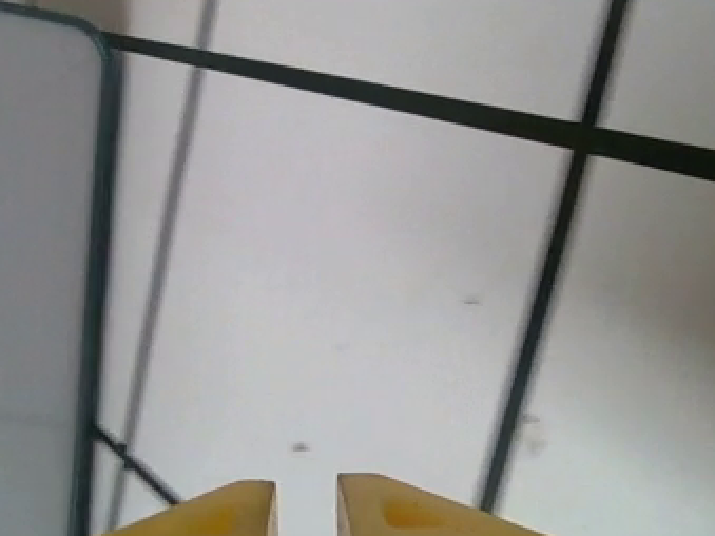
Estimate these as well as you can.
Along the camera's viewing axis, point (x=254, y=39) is 0.175 metres out.
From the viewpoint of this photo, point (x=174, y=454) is 0.194 metres away.
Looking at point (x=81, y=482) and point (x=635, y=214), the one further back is point (x=81, y=482).
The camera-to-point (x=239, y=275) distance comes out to 0.178 metres.
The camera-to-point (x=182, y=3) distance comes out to 0.194 metres.
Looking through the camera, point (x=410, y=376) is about 0.145 metres away.
